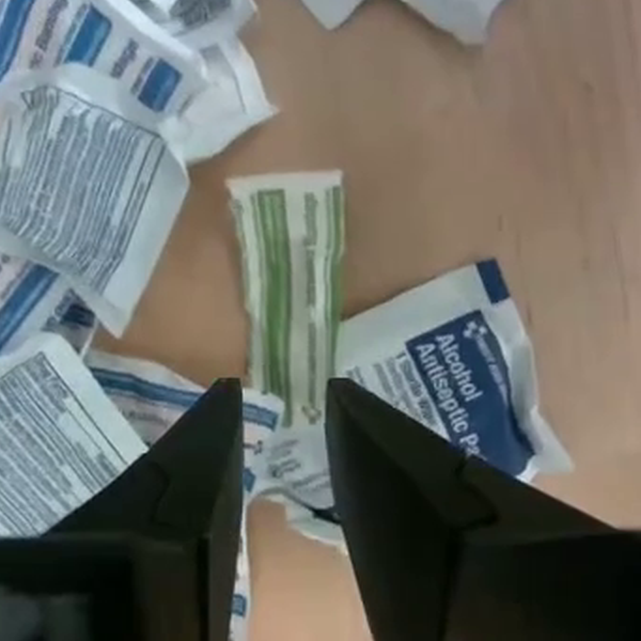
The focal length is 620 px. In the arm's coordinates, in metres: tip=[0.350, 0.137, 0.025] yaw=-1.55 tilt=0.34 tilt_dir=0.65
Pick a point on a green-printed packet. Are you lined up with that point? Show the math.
Green-printed packet: pixel (286, 271)
Going straight down, the gripper lands at: (314, 381)
Gap right in the image: about -0.006 m
Gap up in the image: about 0.024 m
Image right, in the arm's axes = (cos(yaw), sin(yaw)) = (cos(-1.55), sin(-1.55)) = (0.021, -1.000)
Image up, in the arm's axes = (-sin(yaw), cos(yaw)) = (1.000, 0.021)
Move = gap right * image right + gap up * image up = -0.006 * (0.021, -1.000) + 0.024 * (1.000, 0.021) = (0.024, 0.007) m
Goal = tip + move = (0.350, 0.137) + (0.024, 0.007) = (0.374, 0.144) m
Distance to move = sqrt(0.024^2 + 0.007^2) = 0.025 m
Lined up (within 0.02 m)? 0.025 >= 0.02, so no
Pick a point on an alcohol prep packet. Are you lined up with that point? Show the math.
Alcohol prep packet: pixel (453, 361)
Going straight down, the gripper lands at: (314, 381)
Gap right in the image: about 0.030 m
Gap up in the image: about 0.004 m
Image right, in the arm's axes = (cos(yaw), sin(yaw)) = (cos(-1.55), sin(-1.55)) = (0.021, -1.000)
Image up, in the arm's axes = (-sin(yaw), cos(yaw)) = (1.000, 0.021)
Move = gap right * image right + gap up * image up = 0.030 * (0.021, -1.000) + 0.004 * (1.000, 0.021) = (0.005, -0.030) m
Goal = tip + move = (0.350, 0.137) + (0.005, -0.030) = (0.355, 0.107) m
Distance to move = sqrt(0.005^2 + (-0.030)^2) = 0.030 m
Lined up (within 0.02 m)? 0.030 >= 0.02, so no
